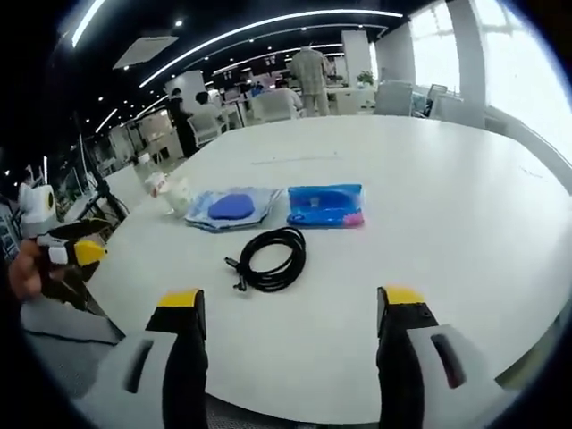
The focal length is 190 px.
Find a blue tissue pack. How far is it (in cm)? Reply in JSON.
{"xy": [332, 206], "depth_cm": 32.1}
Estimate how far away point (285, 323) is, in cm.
19.6
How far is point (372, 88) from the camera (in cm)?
240.7
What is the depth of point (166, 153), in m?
3.989
